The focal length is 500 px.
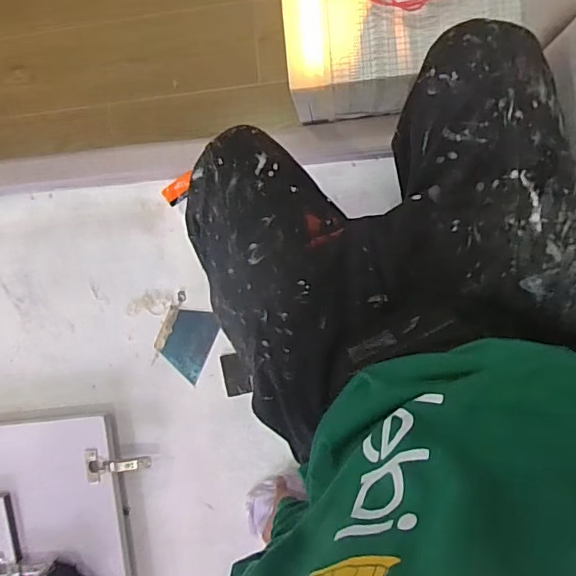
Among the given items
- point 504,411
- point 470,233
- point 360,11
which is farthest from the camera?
point 360,11

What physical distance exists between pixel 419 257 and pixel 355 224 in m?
0.083

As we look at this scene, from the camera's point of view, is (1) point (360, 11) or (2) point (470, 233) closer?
(2) point (470, 233)

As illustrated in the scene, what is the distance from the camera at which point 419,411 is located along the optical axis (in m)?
0.413

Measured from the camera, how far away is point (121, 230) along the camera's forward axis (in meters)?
0.928

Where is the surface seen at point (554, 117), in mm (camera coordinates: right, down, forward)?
(261, -167, 493)

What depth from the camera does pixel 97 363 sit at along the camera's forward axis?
0.939 metres

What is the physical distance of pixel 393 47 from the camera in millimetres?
663

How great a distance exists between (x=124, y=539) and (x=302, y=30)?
0.904 meters

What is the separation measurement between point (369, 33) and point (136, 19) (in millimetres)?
854

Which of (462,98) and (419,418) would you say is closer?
(419,418)

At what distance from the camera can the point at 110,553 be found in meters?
0.913

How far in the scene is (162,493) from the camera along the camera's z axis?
940 mm

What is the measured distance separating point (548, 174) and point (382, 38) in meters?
0.310

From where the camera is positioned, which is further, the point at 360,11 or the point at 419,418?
the point at 360,11

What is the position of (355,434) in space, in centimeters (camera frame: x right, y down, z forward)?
(6.3, 13.6, 47.0)

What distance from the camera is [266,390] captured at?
58.3cm

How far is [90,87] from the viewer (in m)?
1.299

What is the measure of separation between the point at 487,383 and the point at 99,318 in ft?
2.388

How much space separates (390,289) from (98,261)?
584 millimetres

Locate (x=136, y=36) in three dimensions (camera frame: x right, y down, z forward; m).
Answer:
(-0.384, -0.640, 1.283)

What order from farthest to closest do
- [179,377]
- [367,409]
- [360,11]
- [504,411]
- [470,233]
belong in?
[179,377]
[360,11]
[470,233]
[367,409]
[504,411]

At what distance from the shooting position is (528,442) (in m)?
0.343
